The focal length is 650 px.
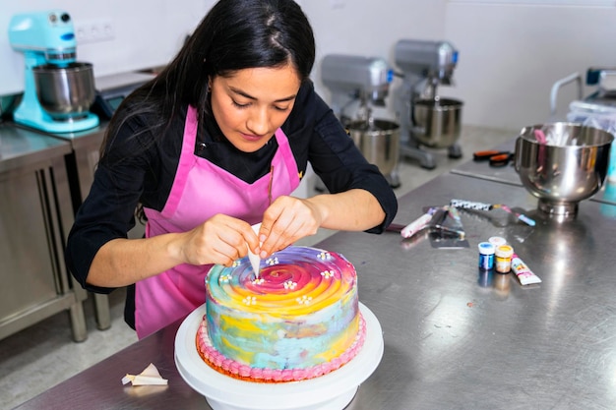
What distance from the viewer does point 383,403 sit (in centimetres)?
104

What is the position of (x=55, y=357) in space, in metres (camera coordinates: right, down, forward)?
(-0.99, 0.60, 2.55)

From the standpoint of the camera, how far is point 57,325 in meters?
2.79

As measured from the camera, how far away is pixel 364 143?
12.8 ft

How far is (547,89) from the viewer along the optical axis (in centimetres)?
497

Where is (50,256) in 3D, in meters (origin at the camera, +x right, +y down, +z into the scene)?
(-0.99, 0.20, 2.50)

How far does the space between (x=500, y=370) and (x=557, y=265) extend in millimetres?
464

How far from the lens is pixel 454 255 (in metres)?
1.55

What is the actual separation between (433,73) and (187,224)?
3.25m

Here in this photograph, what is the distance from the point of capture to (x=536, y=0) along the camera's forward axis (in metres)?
4.88

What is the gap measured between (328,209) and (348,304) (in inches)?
12.6

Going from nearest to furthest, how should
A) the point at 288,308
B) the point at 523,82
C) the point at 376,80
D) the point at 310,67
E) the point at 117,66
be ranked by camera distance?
1. the point at 288,308
2. the point at 310,67
3. the point at 117,66
4. the point at 376,80
5. the point at 523,82

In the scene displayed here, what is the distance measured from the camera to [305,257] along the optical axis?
1209mm

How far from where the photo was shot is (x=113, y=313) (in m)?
2.85

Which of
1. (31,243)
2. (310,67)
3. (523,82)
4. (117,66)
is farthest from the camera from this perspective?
(523,82)

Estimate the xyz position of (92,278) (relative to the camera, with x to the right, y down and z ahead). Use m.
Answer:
(-0.40, 0.14, 1.22)

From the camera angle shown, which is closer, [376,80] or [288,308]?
[288,308]

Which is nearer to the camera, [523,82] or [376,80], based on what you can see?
[376,80]

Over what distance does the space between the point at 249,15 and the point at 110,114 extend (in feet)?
5.57

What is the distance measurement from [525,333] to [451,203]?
0.66 meters

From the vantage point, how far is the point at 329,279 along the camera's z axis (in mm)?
1101

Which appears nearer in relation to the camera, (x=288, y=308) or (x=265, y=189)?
(x=288, y=308)

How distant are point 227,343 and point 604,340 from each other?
70 centimetres
